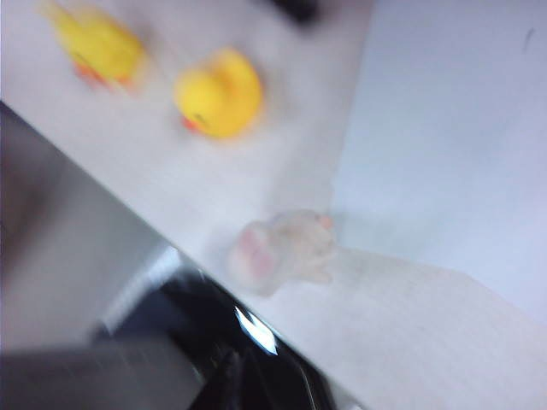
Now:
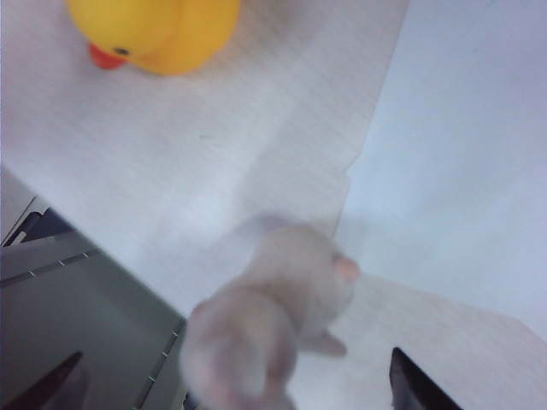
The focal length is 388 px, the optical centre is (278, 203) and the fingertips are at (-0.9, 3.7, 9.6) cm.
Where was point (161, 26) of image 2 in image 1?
[218, 102]
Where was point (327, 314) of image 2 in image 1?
[315, 250]
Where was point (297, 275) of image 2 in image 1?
[294, 224]
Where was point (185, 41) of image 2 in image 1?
[230, 112]
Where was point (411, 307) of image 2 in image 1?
[383, 267]
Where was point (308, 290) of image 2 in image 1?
[300, 231]
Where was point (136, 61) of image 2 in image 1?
[204, 126]
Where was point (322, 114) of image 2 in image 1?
[313, 153]
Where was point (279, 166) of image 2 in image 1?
[287, 184]
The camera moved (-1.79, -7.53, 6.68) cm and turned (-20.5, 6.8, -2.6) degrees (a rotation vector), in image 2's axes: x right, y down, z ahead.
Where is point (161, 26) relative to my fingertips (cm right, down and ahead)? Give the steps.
In image 1: (218, 102)
Lens distortion: small
With the camera's turn undone = (218, 102) rotated by (20.5, -6.8, 2.6) degrees = (162, -80)
Shift in y = -80 - 26 = -106 px
Pixels from centre = -80 - 203 = -283 px
Depth = (focal length * move down - pixels from centre * move ahead) / shift = (388 * (-7.53) - (-283) * 6.68) / (-106) = (-2921.64 - (-1890.44)) / (-106) = -1031.2 / (-106) = 9.7 cm
Right of the camera = (x - centre x) * depth / focal length = (161 - 278) * 9.7 / 388 = -2.9 cm
Down from the camera = (y - centre y) * depth / focal length = (26 - 203) * 9.7 / 388 = -4.4 cm
Offset = (right, down, depth) - fingertips = (-2.9, -4.4, 9.7) - (-0.9, 3.7, 9.6) = (-2.0, -8.1, 0.1) cm
Is that point where the fingertips would close? no
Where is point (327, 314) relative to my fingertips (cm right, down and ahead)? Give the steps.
In image 1: (315, 250)
Lens distortion: small
With the camera's turn undone = (315, 250) rotated by (20.5, -6.8, 2.6) degrees = (270, 110)
Shift in y = 110 - 314 = -204 px
Pixels from centre = 110 - 203 = -93 px
Depth = (focal length * move down - pixels from centre * move ahead) / shift = (388 * (-7.53) - (-93) * 6.68) / (-204) = (-2921.64 - (-621.24)) / (-204) = -2300.4 / (-204) = 11.3 cm
Right of the camera = (x - centre x) * depth / focal length = (327 - 278) * 11.3 / 388 = 1.4 cm
Down from the camera = (y - centre y) * depth / focal length = (314 - 203) * 11.3 / 388 = 3.2 cm
Offset = (right, down, depth) - fingertips = (1.4, 3.2, 11.3) - (-0.9, 3.7, 9.6) = (2.3, -0.5, 1.7) cm
Is that point where the fingertips would close? no
